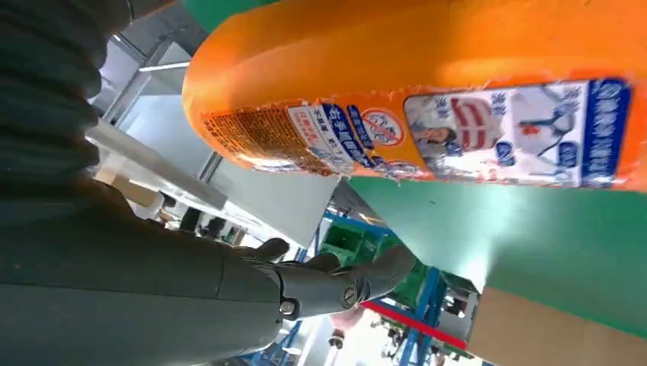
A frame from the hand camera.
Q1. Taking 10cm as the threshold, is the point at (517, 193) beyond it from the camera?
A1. yes

